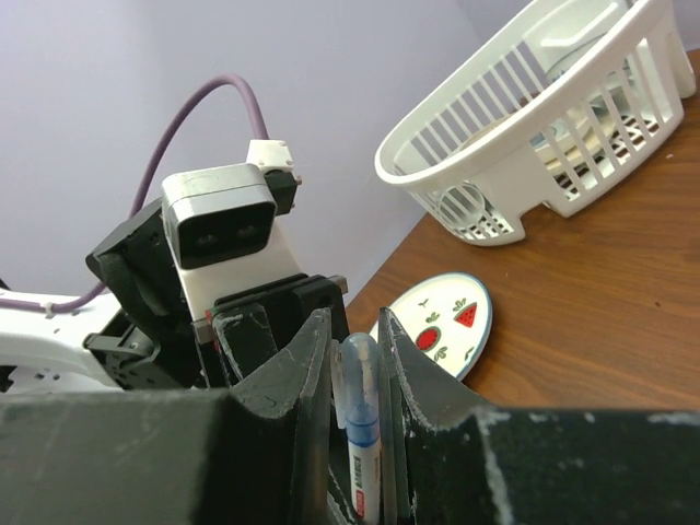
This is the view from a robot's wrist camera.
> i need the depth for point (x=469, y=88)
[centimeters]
69.9 centimeters.
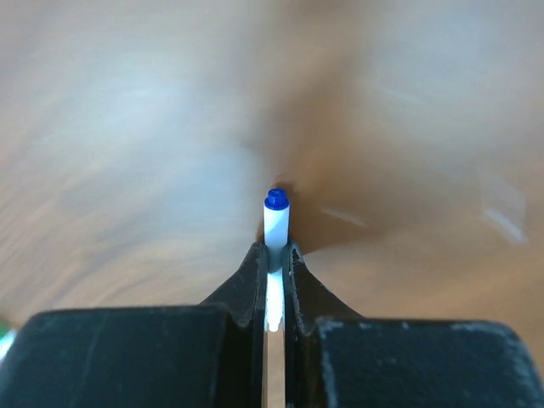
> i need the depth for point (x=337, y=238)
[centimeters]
14.0 centimeters.
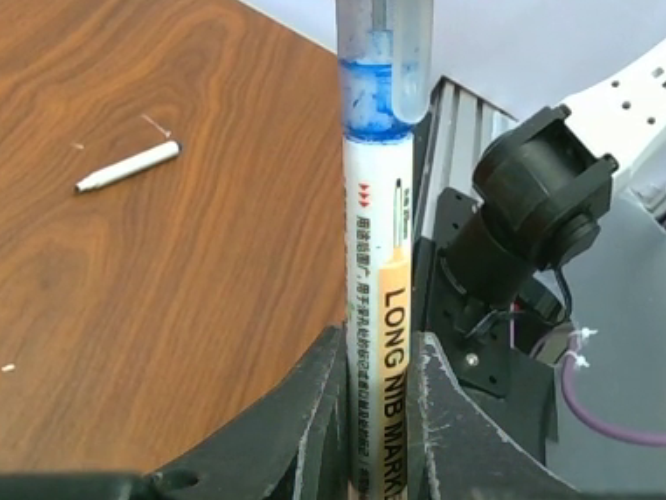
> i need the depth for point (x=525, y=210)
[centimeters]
42.1 centimeters.
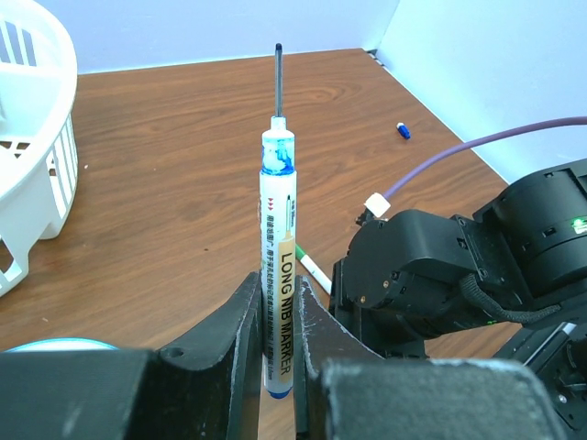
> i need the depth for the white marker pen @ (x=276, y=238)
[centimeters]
11.1 centimeters.
